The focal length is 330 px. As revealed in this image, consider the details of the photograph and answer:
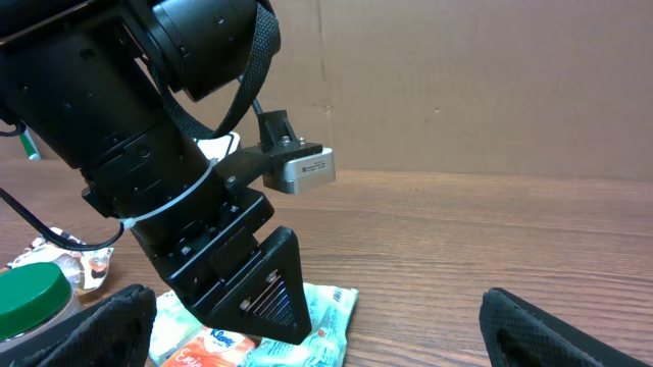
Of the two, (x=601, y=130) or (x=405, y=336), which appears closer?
(x=405, y=336)

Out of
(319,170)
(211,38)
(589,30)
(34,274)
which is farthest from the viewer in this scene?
(589,30)

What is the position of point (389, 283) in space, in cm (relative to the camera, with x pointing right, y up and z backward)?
(7.1, -11.0, -35.9)

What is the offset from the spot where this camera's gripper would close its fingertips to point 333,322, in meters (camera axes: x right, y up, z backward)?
(0.008, -0.087, -0.191)

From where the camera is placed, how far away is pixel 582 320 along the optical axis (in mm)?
296

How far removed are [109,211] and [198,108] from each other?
55.7 centimetres

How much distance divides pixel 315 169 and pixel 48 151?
1.045m

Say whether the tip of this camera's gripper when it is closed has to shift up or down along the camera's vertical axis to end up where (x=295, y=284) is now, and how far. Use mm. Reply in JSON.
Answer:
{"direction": "down", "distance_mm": 29}

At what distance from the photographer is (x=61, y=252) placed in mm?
401

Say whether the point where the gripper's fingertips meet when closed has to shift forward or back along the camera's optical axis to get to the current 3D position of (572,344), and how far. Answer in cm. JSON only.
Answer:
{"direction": "back", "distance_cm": 3.1}

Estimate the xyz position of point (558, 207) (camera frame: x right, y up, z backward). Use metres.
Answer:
(0.334, -0.036, -0.466)

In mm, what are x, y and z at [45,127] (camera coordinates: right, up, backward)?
(-124, 24, -146)

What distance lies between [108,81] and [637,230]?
0.558 meters

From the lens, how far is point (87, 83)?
144 millimetres

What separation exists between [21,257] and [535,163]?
75.2cm

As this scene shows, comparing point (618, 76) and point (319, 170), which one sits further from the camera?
point (618, 76)

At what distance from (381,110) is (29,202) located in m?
0.676

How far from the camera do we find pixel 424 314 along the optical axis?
317 mm

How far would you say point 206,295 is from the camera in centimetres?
17.5

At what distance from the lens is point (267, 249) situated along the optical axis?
0.641 feet

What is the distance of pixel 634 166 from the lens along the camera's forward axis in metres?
0.516

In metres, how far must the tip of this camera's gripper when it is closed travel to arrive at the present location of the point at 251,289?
0.104

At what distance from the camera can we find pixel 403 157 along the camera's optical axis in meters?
0.611

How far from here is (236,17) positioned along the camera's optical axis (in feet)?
0.522

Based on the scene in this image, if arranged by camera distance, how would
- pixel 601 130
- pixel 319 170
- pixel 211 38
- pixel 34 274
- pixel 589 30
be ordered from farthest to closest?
pixel 601 130 → pixel 589 30 → pixel 34 274 → pixel 319 170 → pixel 211 38

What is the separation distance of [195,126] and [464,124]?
493 millimetres

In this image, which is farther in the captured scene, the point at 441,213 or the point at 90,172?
the point at 441,213
